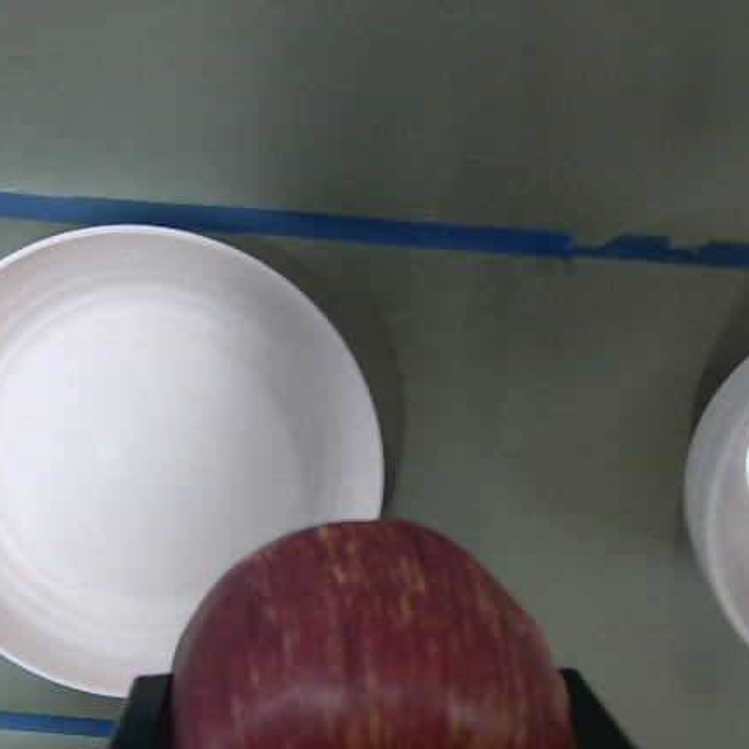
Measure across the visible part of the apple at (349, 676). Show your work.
Actual size ≈ 6.4 cm
Edges: (172, 676), (559, 676)
Apparent size = 559 - 172 = 387 px
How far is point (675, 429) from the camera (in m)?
0.344
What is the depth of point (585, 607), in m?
0.365
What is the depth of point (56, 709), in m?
0.385
